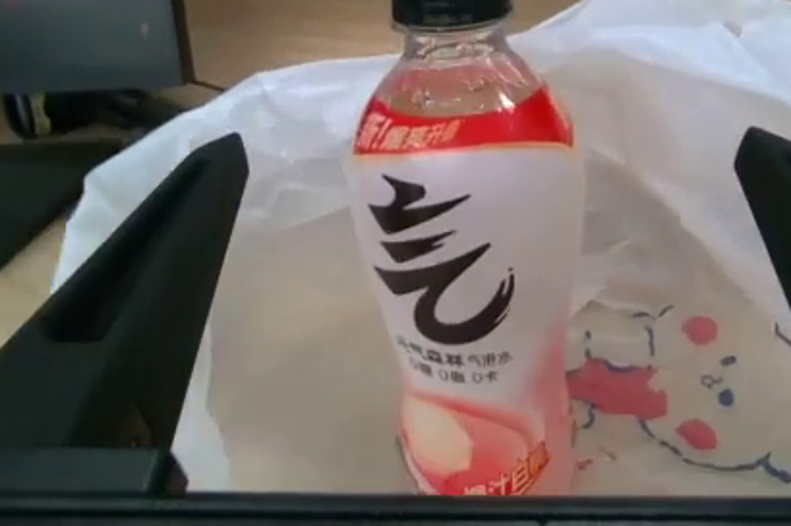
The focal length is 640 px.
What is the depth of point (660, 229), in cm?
29.6
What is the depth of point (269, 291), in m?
0.28
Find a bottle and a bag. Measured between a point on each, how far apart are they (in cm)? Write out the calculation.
Bottle: pixel (467, 213), depth: about 15.0 cm
Bag: pixel (681, 58), depth: about 18.8 cm
Offset in the image plane: about 7.9 cm
Depth offset = 18.8 - 15.0 = 3.8 cm
Total distance = sqrt(offset in the image plane^2 + depth offset^2) = sqrt(7.9^2 + 3.8^2) = 8.8 cm
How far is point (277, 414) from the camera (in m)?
0.27
